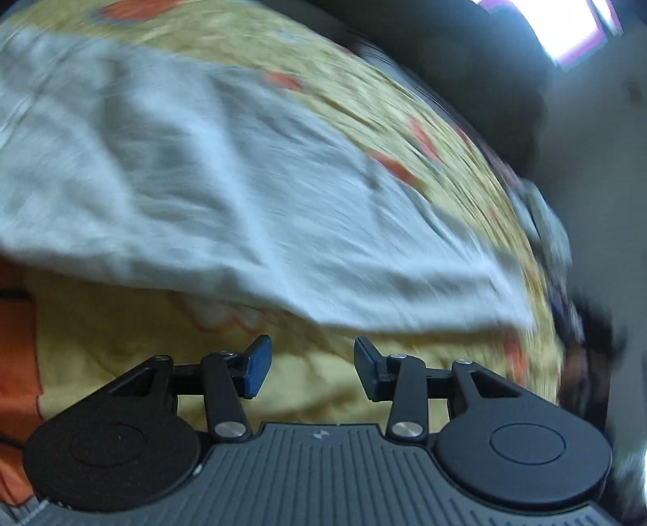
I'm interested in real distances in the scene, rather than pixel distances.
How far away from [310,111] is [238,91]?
128 mm

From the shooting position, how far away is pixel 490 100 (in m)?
1.410

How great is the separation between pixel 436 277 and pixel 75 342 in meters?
0.289

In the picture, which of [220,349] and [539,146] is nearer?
[220,349]

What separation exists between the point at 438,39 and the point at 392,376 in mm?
1675

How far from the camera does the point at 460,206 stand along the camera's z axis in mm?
503

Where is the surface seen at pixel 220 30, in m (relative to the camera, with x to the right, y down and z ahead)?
(-0.147, -0.358, 0.323)

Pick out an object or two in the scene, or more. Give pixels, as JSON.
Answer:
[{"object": "pale pants", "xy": [210, 194]}]

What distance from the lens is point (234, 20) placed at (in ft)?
1.214

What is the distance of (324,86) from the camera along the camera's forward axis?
1.325 feet

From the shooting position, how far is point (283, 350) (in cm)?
17.6

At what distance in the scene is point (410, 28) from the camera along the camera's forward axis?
1064 mm

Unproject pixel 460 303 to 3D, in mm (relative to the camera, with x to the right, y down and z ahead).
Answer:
(147, 33, 289)

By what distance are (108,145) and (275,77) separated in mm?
267

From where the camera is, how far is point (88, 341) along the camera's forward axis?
0.366 ft

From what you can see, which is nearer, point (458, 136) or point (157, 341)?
point (157, 341)

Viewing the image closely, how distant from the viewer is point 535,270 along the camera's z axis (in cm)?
71.9

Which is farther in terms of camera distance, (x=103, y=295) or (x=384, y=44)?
(x=384, y=44)
